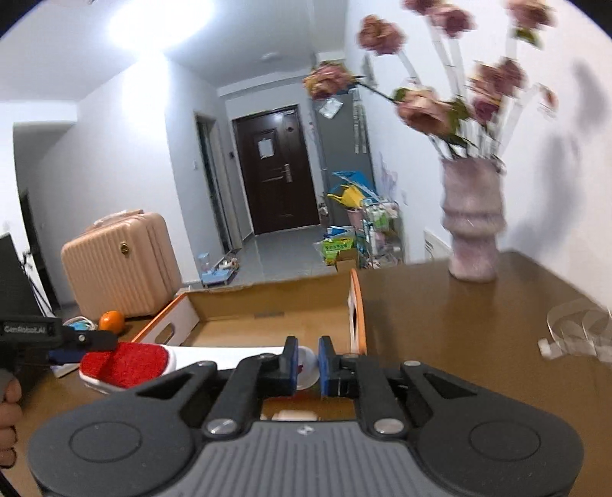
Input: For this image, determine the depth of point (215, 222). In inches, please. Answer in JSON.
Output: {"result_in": 139.5}
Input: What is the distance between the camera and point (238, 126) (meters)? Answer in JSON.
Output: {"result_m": 4.334}
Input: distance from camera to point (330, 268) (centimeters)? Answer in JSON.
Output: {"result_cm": 287.7}
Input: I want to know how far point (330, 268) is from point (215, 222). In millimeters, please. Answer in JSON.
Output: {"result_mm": 1701}
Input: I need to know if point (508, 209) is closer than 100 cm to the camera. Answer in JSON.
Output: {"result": true}
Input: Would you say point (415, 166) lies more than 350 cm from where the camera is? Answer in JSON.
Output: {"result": false}
